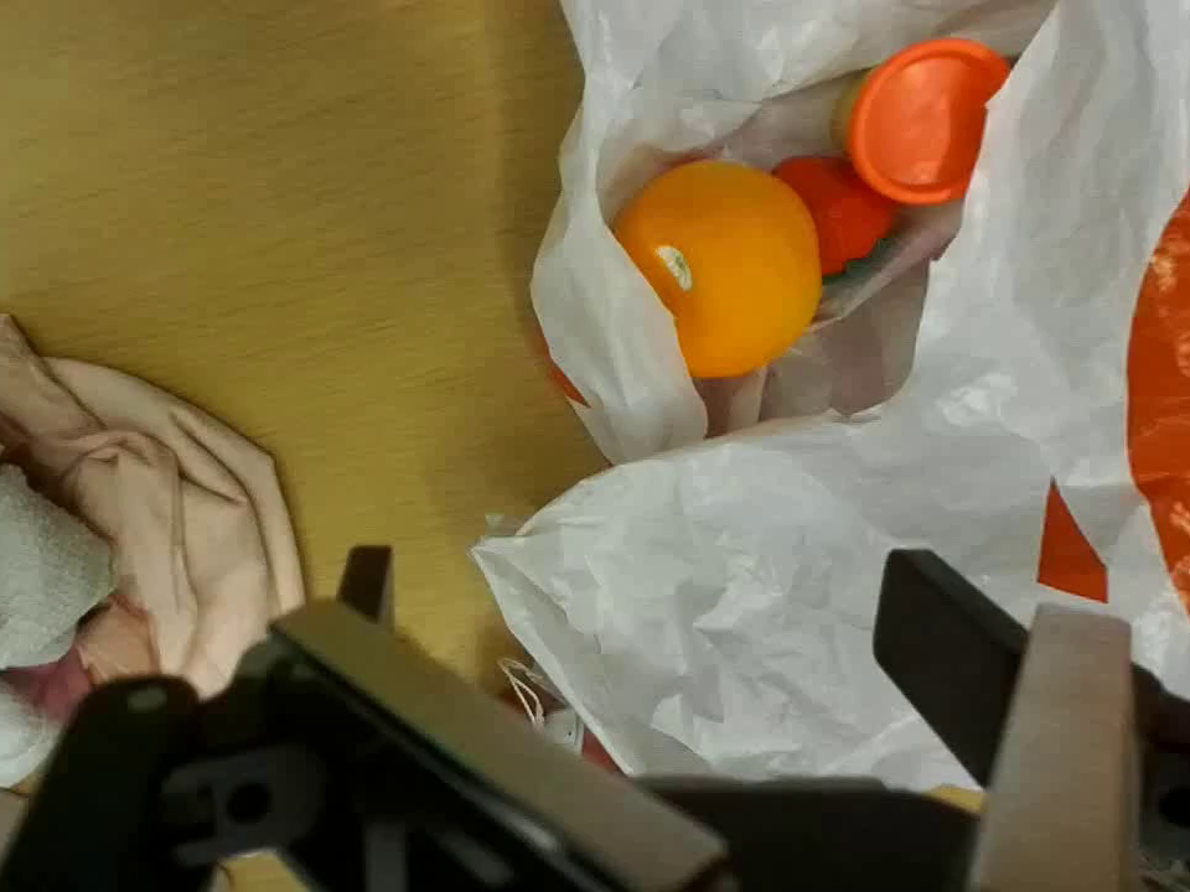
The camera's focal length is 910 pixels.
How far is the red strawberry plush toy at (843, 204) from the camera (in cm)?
34.5
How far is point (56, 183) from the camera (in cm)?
39.2
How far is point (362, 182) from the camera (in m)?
0.378
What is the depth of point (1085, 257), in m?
0.282
